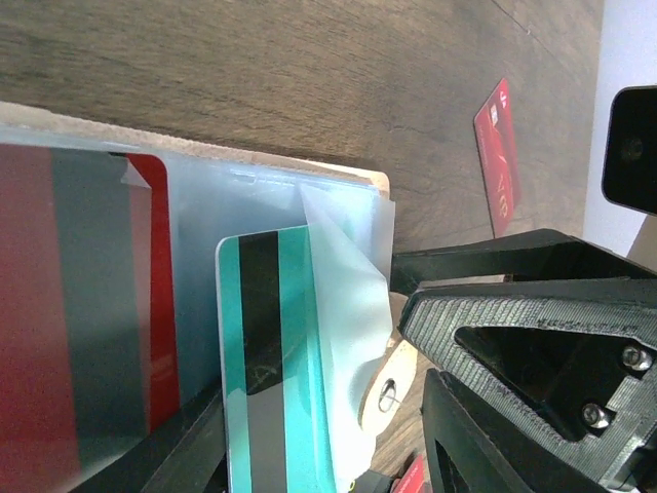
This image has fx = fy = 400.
What's the camera depth reading for the point at (167,365)? Roughly 7.9cm from the viewpoint.
Does the point at (198,401) appear deeper in the image than the point at (271,218)? no
At what distance from the camera does the point at (155,189) appear? Approximately 7.4cm.
What distance separates the point at (84,387) from the camera? Estimated at 6.7cm.
Work out how far the point at (271,218) is from the point at (155,189). Roughly 2.9cm.
Work out which of the point at (338,85) and the point at (527,342) is closer to the camera. The point at (338,85) sits closer.
Estimate, in the real 3D scene, the distance from the point at (84,387) to the point at (198,401). Around 2.0cm, point to point.
